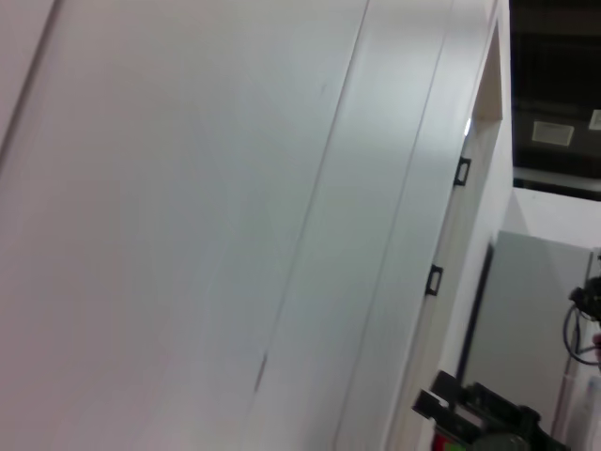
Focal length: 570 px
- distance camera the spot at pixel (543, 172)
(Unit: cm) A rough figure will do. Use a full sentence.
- The camera is separated from the spot at pixel (543, 172) by 341 cm.
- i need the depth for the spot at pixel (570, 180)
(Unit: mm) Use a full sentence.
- Looking through the camera, the spot at pixel (570, 180) is about 3349 mm away.
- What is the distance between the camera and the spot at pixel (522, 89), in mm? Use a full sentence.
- From the lens, the spot at pixel (522, 89) is about 3053 mm away.
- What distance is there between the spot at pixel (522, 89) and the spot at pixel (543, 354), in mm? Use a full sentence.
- The direct distance between the spot at pixel (522, 89) and the spot at pixel (543, 354) works out to 1886 mm.
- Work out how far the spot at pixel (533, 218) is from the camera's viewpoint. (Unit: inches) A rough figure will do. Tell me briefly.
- The spot at pixel (533, 218) sits 71 in from the camera.
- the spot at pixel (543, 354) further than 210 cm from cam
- no
